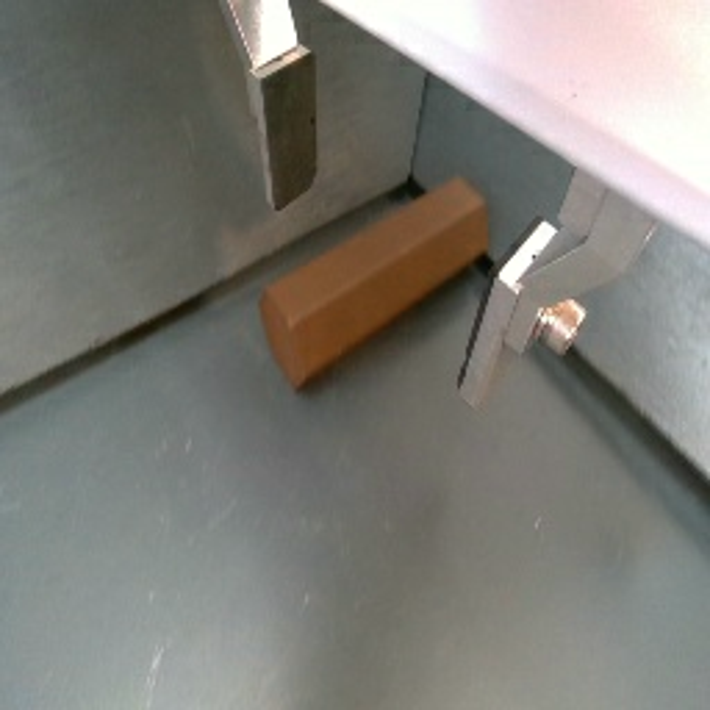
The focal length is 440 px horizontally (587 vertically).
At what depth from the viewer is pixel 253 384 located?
170 millimetres

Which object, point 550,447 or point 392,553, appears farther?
point 550,447

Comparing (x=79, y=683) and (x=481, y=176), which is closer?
(x=79, y=683)

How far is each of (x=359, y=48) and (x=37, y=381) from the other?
174 millimetres

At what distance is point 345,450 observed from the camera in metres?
0.159

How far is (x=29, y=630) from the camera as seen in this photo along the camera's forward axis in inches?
4.84

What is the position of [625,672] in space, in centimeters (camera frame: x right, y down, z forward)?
(8.5, 7.2, 13.0)

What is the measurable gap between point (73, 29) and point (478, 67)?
0.148m

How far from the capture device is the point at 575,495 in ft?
0.517

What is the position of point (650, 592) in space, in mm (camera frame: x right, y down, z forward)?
(101, 58, 143)

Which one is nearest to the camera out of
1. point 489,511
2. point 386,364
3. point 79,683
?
point 79,683

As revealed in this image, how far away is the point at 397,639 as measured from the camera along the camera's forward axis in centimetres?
13.0

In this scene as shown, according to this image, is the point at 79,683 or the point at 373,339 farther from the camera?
the point at 373,339

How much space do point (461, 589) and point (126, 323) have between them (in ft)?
0.464

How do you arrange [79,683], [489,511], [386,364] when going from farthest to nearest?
[386,364] > [489,511] > [79,683]

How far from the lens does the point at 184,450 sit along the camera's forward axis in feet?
0.504

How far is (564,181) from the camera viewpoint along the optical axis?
7.37 inches

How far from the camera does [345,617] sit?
0.132 m

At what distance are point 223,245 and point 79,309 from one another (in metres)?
0.057

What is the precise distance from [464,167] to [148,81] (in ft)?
0.468

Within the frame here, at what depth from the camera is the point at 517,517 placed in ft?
0.498

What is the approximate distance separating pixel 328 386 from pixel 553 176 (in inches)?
4.78

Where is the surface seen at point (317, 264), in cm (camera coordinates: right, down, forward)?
(-1.1, -2.6, 16.1)
